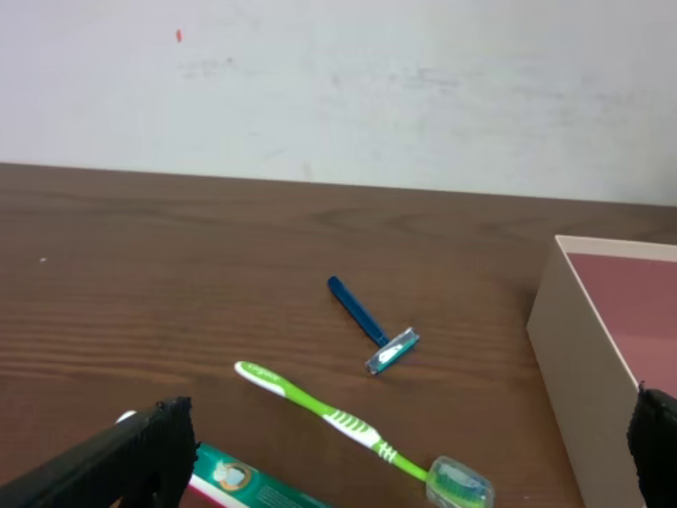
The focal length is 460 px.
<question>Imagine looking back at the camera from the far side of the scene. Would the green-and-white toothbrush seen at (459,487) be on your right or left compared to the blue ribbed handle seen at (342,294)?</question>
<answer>Left</answer>
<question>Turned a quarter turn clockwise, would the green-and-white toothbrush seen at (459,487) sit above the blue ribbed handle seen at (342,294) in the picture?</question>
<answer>No</answer>
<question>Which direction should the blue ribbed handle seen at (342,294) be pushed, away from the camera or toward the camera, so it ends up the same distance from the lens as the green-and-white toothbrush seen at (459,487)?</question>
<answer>Toward the camera</answer>
